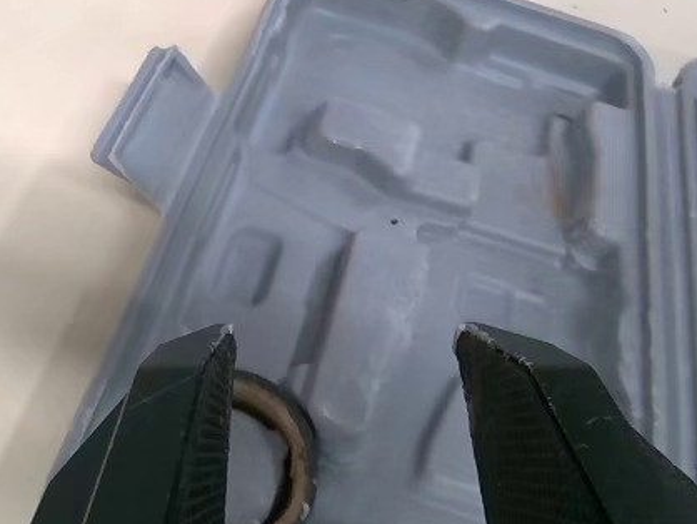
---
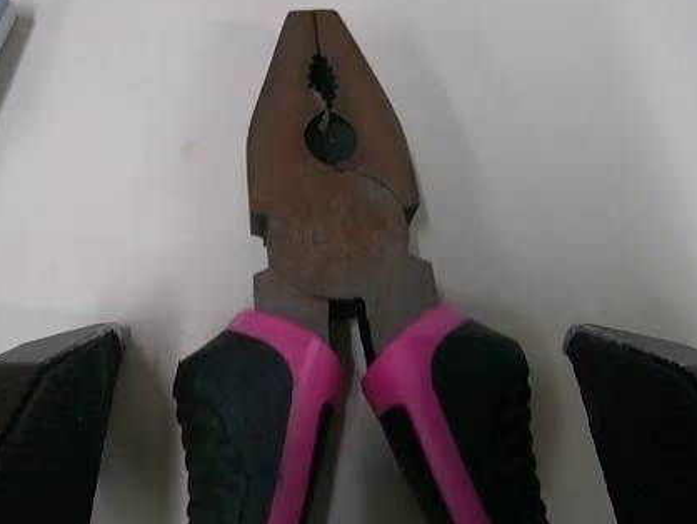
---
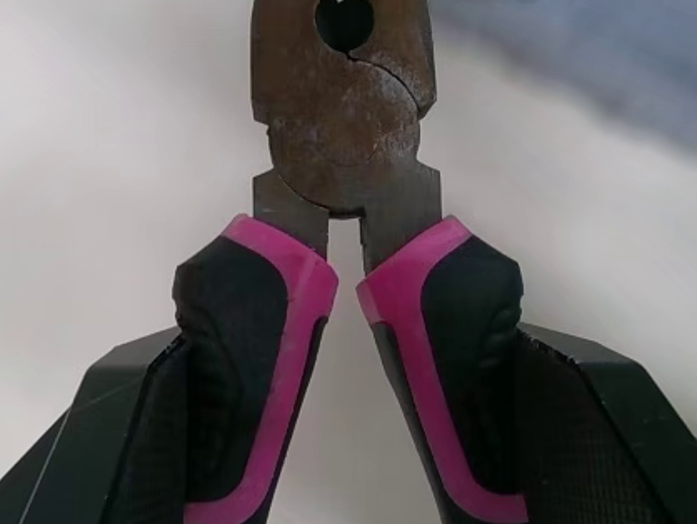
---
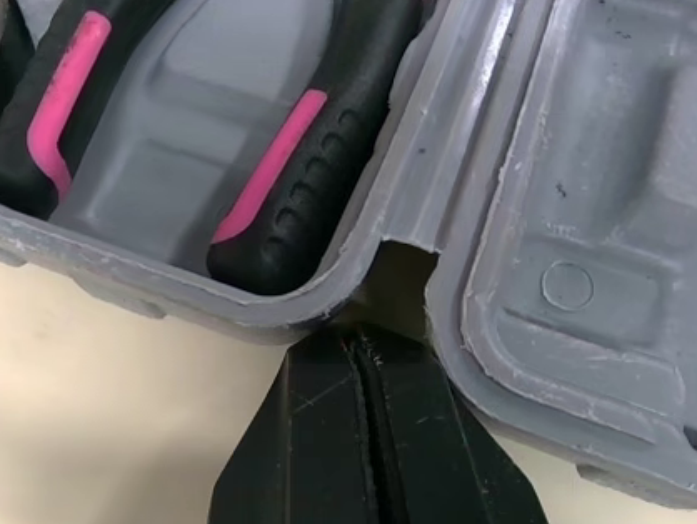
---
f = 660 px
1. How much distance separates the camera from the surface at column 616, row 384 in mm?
Around 81 mm
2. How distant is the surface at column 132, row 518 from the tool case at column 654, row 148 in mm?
Around 98 mm
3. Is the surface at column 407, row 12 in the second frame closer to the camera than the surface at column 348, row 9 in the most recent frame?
No
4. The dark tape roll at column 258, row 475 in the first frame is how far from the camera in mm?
Around 131 mm
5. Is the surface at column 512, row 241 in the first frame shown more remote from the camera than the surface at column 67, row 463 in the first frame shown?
Yes
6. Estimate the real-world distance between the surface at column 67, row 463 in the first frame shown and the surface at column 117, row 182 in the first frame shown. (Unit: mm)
Around 121 mm
